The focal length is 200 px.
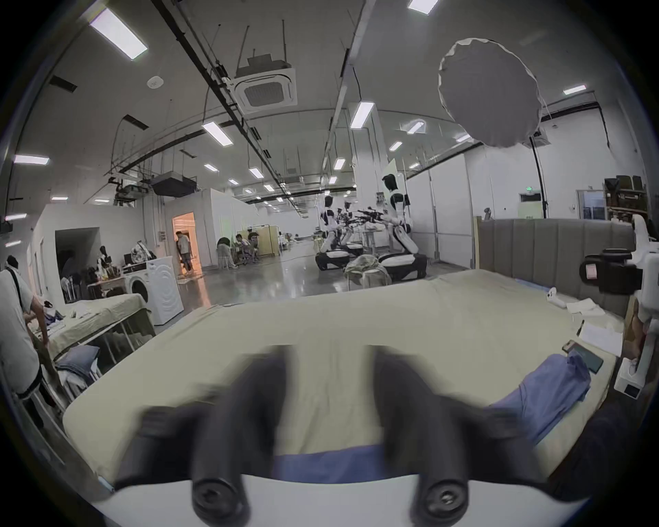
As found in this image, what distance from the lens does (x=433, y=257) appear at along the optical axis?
11.670ft

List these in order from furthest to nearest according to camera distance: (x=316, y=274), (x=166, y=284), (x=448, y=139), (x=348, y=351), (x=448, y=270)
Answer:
(x=448, y=139)
(x=316, y=274)
(x=448, y=270)
(x=166, y=284)
(x=348, y=351)

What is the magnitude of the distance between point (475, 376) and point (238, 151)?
916.0 cm

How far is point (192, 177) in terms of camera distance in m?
5.89

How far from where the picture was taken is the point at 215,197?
6.36 m

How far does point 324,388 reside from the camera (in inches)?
15.79

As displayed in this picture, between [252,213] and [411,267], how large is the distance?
22.745ft

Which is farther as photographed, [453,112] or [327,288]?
[327,288]

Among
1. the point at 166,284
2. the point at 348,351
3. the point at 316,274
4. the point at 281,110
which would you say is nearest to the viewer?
the point at 348,351

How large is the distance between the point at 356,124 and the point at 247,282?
461.8 cm

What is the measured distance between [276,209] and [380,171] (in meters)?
4.40

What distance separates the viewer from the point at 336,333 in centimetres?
66.6

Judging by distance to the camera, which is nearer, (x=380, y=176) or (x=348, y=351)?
(x=348, y=351)

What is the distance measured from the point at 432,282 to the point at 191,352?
126.9 cm

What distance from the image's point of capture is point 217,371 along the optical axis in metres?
0.47

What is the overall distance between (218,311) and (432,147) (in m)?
10.85

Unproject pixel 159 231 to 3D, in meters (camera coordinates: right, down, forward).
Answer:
(-6.429, -1.236, 5.451)

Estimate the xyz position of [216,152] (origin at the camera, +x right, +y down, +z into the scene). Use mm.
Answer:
(-4771, -4728, 6453)

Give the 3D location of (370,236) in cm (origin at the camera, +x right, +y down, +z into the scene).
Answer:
(95.5, -67.1, 453.3)

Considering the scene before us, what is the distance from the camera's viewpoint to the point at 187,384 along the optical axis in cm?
39.1

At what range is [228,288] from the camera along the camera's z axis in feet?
12.15

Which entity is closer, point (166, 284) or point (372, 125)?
point (166, 284)

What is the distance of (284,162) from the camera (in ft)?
26.48
